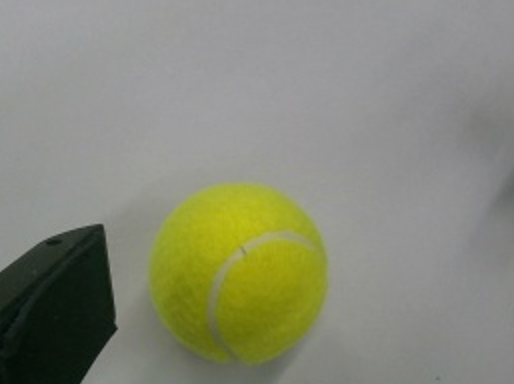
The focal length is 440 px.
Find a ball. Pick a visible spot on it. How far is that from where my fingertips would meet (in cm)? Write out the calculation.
Where the fingertips would meet: at (308, 243), depth: about 11.2 cm
Ball: at (241, 273), depth: about 13.3 cm
Forward = object depth - fingertip depth = 13.3 - 11.2 = 2.1 cm
Right of the fingertips: about -1.9 cm
Down from the fingertips: about 0.9 cm
Straight-line distance = sqrt(forward^2 + right^2 + down^2) = sqrt(2.1^2 + (-1.9)^2 + 0.9^2) = 3.0 cm
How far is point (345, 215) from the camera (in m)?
0.232
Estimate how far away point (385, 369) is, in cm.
20.3
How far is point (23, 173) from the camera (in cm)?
19.0
